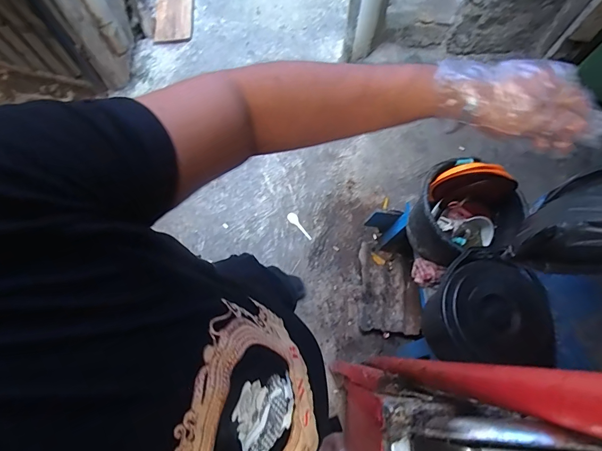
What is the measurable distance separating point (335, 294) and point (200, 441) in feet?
4.23

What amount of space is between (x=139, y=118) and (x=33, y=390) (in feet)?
0.59

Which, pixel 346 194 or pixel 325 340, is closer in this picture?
pixel 325 340

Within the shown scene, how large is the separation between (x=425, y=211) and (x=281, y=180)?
0.79 meters

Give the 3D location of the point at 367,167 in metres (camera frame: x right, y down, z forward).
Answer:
(0.299, -0.265, 1.674)

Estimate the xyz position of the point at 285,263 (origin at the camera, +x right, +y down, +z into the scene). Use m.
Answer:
(-0.065, 0.157, 1.541)

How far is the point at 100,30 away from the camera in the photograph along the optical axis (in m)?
1.42

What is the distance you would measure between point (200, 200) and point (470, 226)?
3.519 feet

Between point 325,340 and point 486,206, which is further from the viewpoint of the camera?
point 325,340

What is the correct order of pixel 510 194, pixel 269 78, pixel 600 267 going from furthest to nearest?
pixel 510 194 → pixel 600 267 → pixel 269 78

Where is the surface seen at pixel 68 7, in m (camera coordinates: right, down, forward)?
(-0.763, -0.719, 1.214)

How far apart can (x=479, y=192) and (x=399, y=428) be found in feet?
2.30

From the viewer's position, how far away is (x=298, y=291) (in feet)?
4.73

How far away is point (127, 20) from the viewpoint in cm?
170.1

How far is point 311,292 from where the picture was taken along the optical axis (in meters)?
1.51

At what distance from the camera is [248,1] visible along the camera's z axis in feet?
6.33

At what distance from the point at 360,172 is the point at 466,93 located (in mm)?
1329

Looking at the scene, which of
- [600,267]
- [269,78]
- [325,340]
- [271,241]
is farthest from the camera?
[271,241]

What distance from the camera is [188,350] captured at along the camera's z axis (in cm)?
24.2

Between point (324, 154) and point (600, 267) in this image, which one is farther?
point (324, 154)

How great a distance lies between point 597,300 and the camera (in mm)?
840

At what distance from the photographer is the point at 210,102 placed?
1.108ft

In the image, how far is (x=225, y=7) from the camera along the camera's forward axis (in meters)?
1.92
